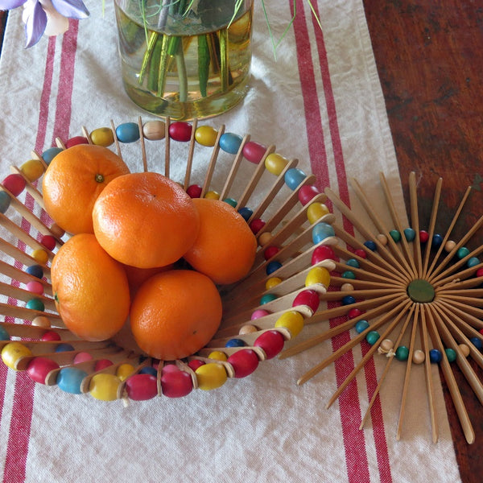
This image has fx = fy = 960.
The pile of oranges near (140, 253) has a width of 16 centimetres.
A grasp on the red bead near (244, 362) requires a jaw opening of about 2 centimetres.
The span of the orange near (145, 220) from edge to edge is 7 centimetres.
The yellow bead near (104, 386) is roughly 2 centimetres across.
